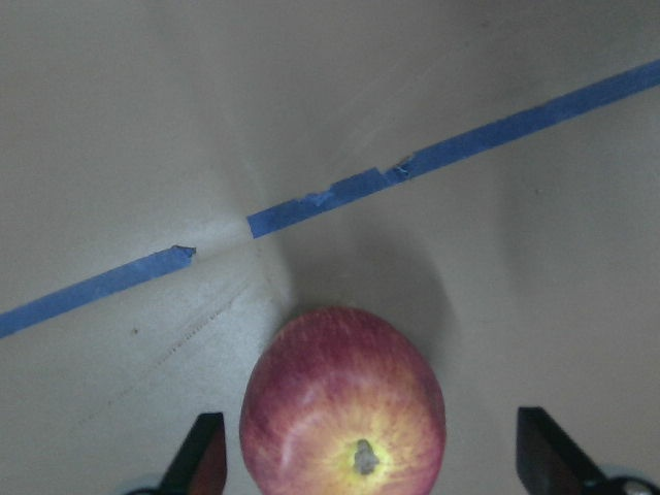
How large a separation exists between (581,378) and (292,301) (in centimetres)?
13.5

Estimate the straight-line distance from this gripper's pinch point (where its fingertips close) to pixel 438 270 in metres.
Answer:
0.07

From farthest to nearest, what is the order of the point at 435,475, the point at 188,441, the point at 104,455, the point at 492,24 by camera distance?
the point at 104,455 > the point at 492,24 > the point at 435,475 > the point at 188,441

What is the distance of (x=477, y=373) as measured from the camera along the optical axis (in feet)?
0.71

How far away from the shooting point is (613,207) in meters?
0.20

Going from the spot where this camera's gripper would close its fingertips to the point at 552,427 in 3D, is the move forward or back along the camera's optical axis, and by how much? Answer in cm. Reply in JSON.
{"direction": "back", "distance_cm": 3.1}

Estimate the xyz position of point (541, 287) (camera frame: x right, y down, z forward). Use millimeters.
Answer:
(91, 17, 209)

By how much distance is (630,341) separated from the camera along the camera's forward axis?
0.702 feet

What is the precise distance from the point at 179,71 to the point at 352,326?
0.12 m

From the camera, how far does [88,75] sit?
0.19m

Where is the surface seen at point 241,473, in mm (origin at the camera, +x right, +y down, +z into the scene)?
(-42, 105, 223)

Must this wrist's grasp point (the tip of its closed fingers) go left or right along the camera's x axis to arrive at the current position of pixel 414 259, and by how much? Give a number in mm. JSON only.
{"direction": "right", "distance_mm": 23}

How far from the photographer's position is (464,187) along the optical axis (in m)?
0.20

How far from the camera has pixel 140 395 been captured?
0.21m

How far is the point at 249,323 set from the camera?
210mm

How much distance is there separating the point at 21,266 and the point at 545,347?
0.23m

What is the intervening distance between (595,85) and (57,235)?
231mm

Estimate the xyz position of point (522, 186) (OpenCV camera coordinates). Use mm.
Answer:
(79, -26, 201)

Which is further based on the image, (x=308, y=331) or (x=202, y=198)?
(x=202, y=198)

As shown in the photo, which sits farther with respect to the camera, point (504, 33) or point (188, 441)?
point (504, 33)

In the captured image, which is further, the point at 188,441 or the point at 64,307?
the point at 64,307

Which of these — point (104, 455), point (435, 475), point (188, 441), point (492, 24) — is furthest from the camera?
point (104, 455)

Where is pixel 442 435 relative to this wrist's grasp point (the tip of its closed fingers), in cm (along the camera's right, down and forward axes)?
(2.5, 0.5, 0.0)

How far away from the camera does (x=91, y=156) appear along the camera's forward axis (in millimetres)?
196

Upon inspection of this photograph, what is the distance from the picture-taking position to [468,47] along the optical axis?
0.625 feet

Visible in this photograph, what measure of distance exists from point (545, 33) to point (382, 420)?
16.0 cm

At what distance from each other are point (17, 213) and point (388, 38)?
0.554 feet
